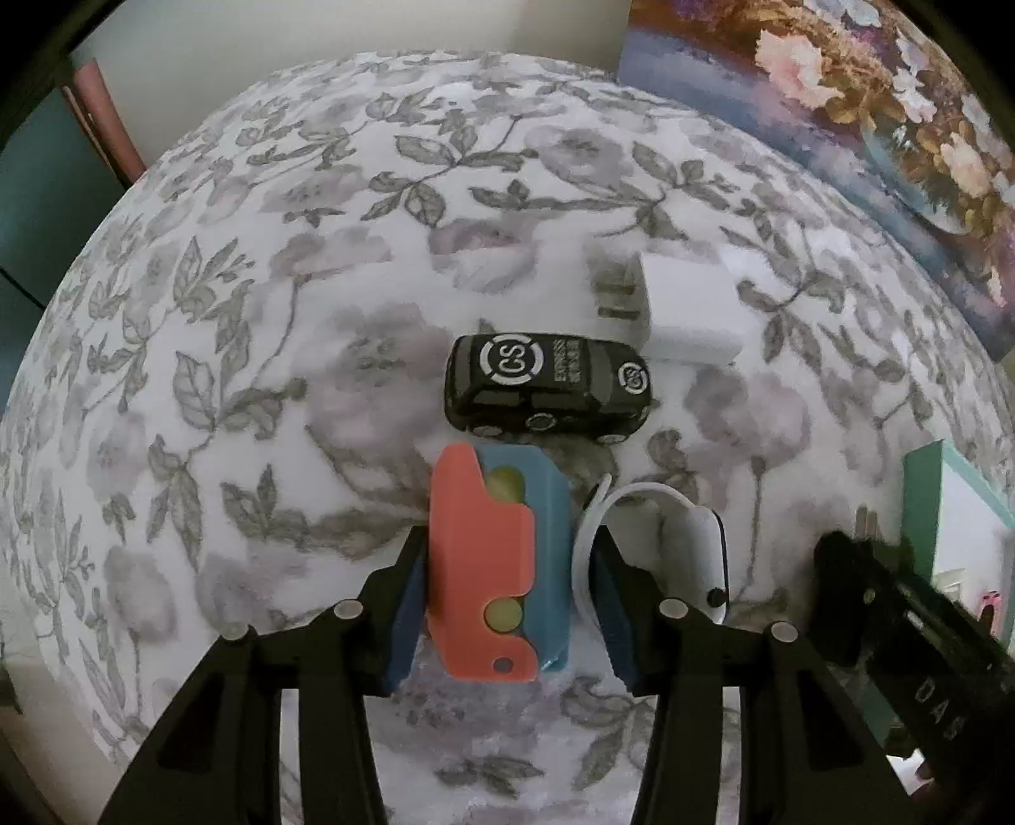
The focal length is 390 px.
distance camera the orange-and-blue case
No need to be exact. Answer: 10 cm
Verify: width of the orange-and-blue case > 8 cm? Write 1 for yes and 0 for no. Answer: 0
